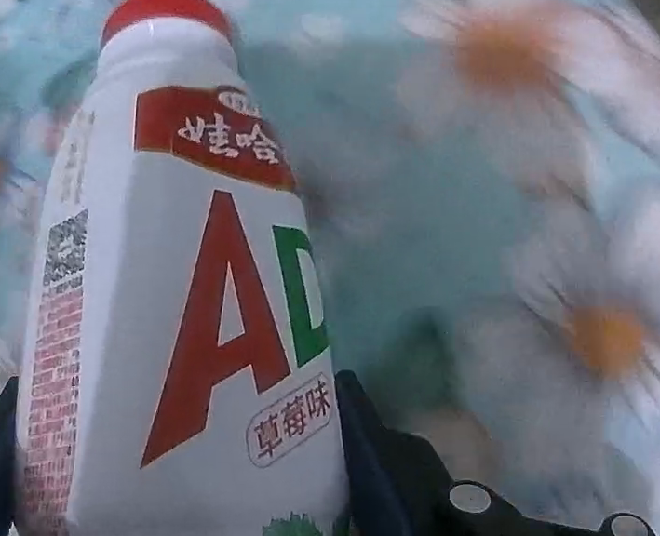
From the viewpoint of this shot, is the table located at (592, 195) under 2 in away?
No.
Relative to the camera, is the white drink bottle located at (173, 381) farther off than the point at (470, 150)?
No.
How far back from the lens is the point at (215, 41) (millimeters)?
125
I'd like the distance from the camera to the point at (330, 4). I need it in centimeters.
15.1
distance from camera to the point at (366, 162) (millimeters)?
133
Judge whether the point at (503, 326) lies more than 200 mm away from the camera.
No.
